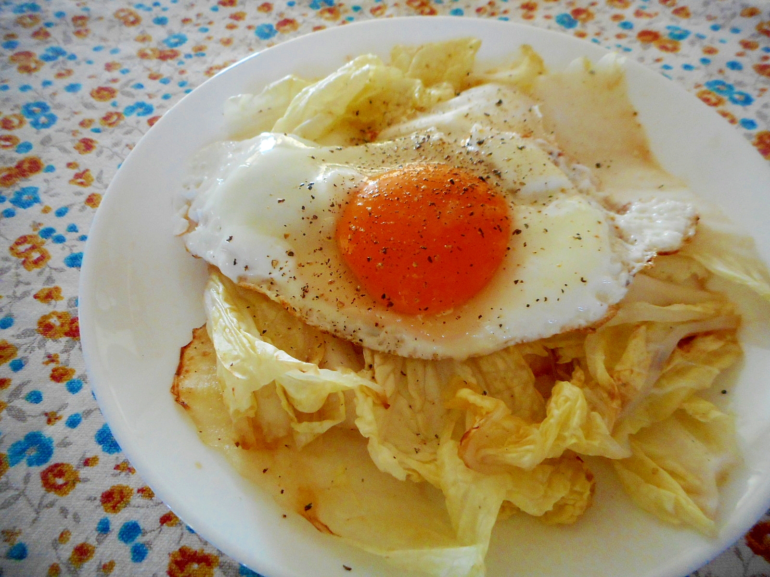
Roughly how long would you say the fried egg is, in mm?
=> 126
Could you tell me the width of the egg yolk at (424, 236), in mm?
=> 41
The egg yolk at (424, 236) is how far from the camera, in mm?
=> 126
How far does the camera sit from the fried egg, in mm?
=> 127
